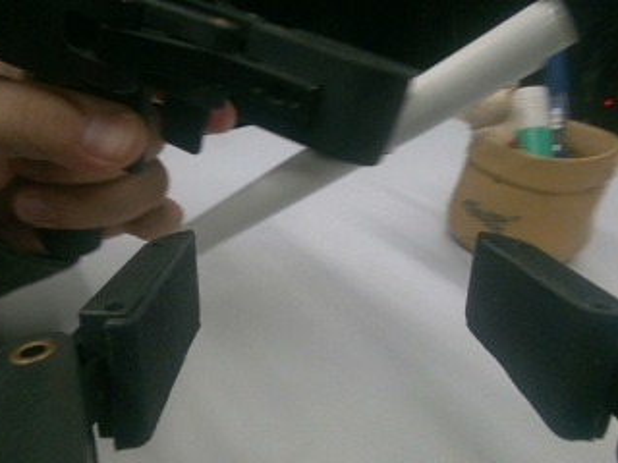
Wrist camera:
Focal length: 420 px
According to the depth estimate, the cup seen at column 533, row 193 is 23.2 centimetres from the camera.
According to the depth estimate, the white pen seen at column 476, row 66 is 9.9 centimetres from the camera.
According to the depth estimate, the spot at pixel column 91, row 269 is 27.3 centimetres from the camera.
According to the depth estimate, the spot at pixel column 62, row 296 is 25.0 centimetres from the camera.
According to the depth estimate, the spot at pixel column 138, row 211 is 15.8 centimetres from the camera.
